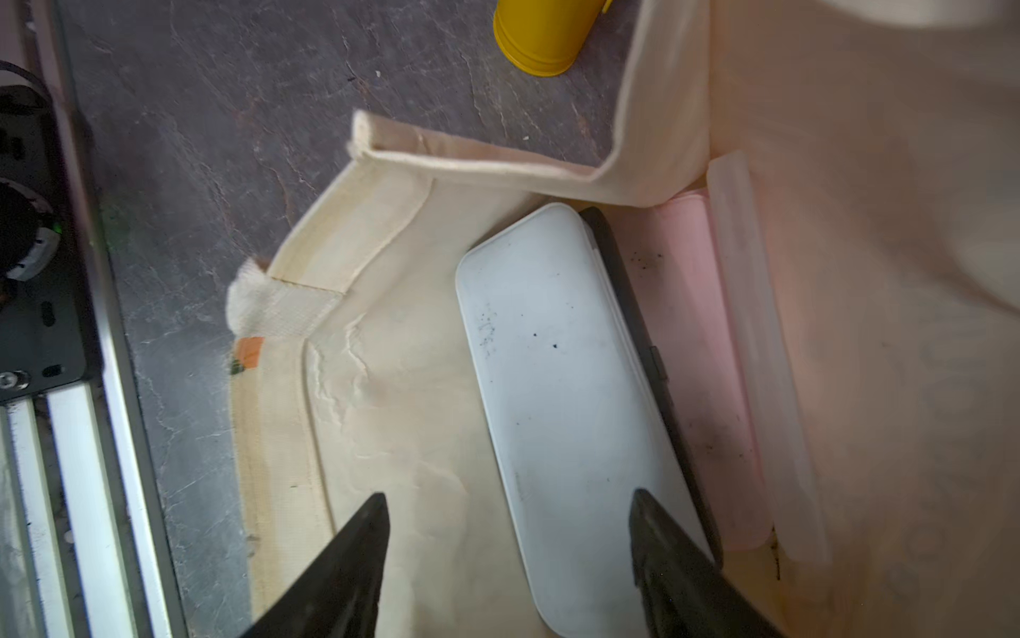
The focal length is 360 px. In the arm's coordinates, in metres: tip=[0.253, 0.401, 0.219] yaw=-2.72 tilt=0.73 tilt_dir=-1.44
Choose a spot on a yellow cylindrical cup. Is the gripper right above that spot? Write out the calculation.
Yellow cylindrical cup: pixel (541, 33)
Going straight down, the gripper lands at: (442, 438)
Error right in the image ≈ 0.067 m
Error up in the image ≈ 0.327 m
Image right, in the arm's axes = (cos(yaw), sin(yaw)) = (cos(-2.72), sin(-2.72)) = (-0.912, -0.409)
Image up, in the arm's axes = (-sin(yaw), cos(yaw)) = (0.409, -0.912)
Move = error right * image right + error up * image up = 0.067 * (-0.912, -0.409) + 0.327 * (0.409, -0.912) = (0.073, -0.326) m
Target = tip + move = (0.253, 0.401) + (0.073, -0.326) = (0.326, 0.075) m
Length of the move = sqrt(0.073^2 + (-0.326)^2) = 0.334 m
Lined up (within 0.02 m)? 0.334 >= 0.02, so no
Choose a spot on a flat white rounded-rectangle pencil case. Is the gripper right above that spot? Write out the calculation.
Flat white rounded-rectangle pencil case: pixel (551, 376)
Going straight down, the gripper lands at: (442, 438)
Error right in the image ≈ 0.040 m
Error up in the image ≈ 0.039 m
Image right, in the arm's axes = (cos(yaw), sin(yaw)) = (cos(-2.72), sin(-2.72)) = (-0.912, -0.409)
Image up, in the arm's axes = (-sin(yaw), cos(yaw)) = (0.409, -0.912)
Move = error right * image right + error up * image up = 0.040 * (-0.912, -0.409) + 0.039 * (0.409, -0.912) = (-0.021, -0.052) m
Target = tip + move = (0.253, 0.401) + (-0.021, -0.052) = (0.232, 0.349) m
Length of the move = sqrt((-0.021)^2 + (-0.052)^2) = 0.056 m
Lined up (within 0.02 m)? 0.056 >= 0.02, so no
